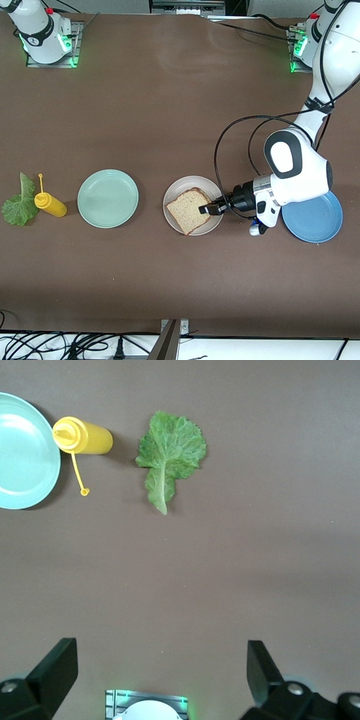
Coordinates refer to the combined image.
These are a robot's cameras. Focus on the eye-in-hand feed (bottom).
### How far ahead of the fingertips, along the gripper's axis, is the lettuce seen at <169, 454> (cm)?
36.6

### Figure out if the end effector must move up or down in its own image frame to point at the lettuce seen at <169, 454>.
up

